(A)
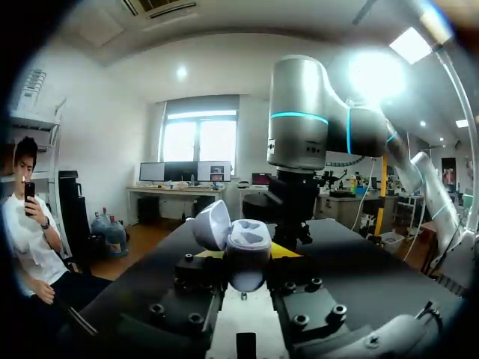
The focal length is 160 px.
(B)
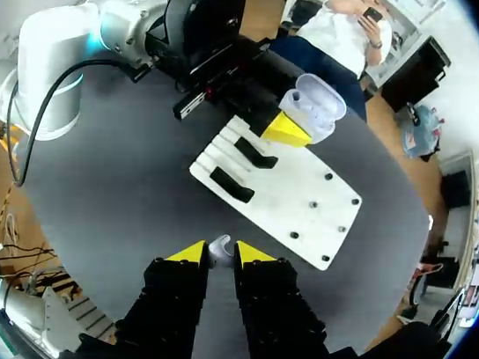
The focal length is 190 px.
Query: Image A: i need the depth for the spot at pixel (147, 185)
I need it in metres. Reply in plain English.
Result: By my estimate, the spot at pixel (147, 185) is 2.40 meters from the camera.
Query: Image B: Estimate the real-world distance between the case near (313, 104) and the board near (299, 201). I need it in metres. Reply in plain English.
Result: The estimated distance from the board near (299, 201) to the case near (313, 104) is 0.19 meters.
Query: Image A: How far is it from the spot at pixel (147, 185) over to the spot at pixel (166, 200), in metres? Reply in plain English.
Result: A string stretched from the spot at pixel (147, 185) to the spot at pixel (166, 200) would measure 0.54 meters.
